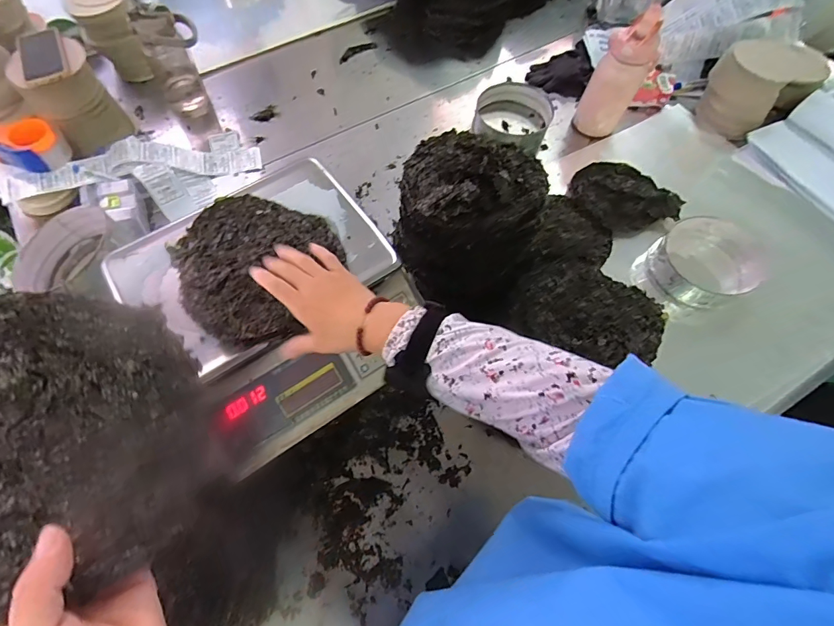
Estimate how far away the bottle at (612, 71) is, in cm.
94.5
